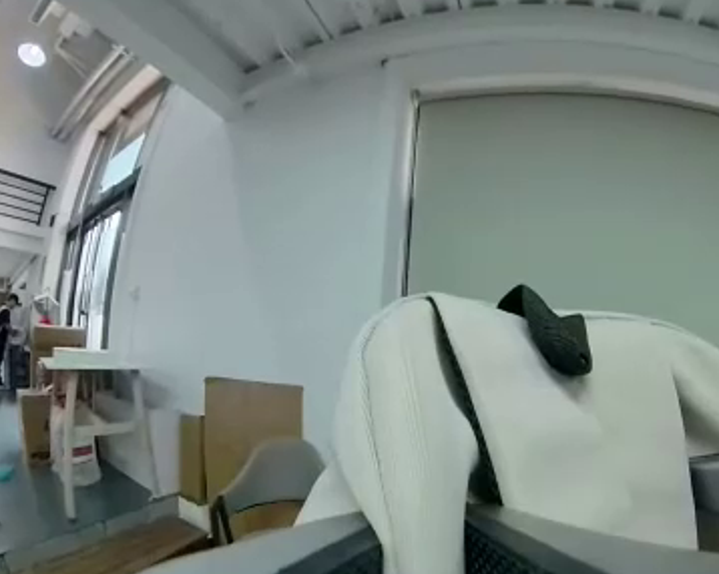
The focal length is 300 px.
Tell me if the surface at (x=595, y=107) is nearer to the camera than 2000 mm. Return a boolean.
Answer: true
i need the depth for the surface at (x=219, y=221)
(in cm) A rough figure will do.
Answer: 182 cm
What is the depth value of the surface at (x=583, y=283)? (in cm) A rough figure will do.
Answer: 105 cm
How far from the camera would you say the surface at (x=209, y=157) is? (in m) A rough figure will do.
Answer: 2.05 m
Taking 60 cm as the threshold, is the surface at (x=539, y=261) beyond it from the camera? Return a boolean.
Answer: true
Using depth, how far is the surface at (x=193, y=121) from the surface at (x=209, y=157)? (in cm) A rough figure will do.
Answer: 63 cm
